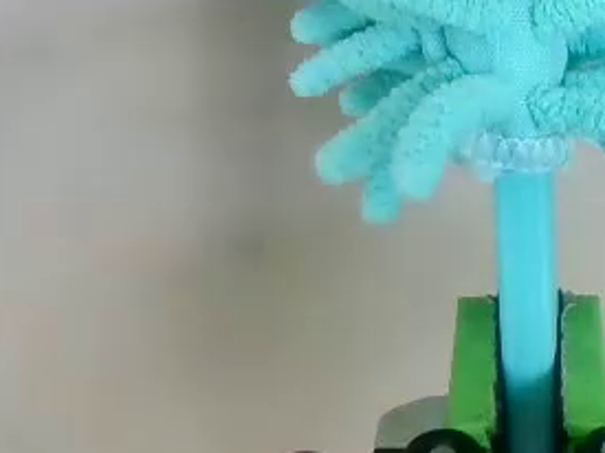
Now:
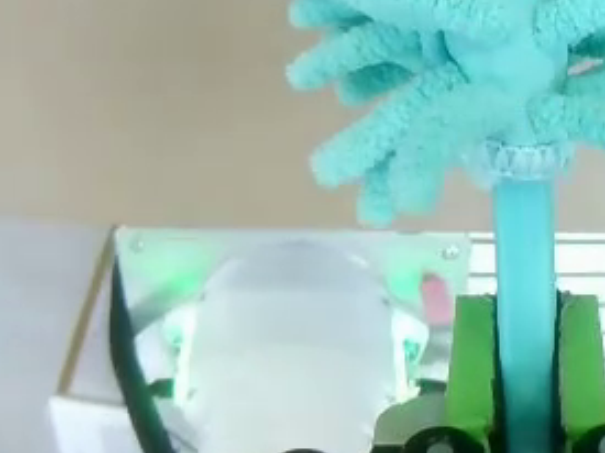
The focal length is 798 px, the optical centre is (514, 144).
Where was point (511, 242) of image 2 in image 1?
moved
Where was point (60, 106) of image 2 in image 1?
out of view
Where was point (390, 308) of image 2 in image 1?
out of view
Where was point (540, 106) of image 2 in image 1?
moved
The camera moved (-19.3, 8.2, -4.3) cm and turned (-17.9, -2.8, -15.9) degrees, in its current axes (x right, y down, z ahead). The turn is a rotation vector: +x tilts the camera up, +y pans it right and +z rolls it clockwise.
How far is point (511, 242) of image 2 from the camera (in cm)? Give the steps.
In image 1: it moved, so can't triangulate
Depth by eye ≈ 12.6 cm
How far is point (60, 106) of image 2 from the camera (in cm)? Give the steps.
In image 1: out of view, so can't triangulate
Depth by eye ≈ 30.3 cm
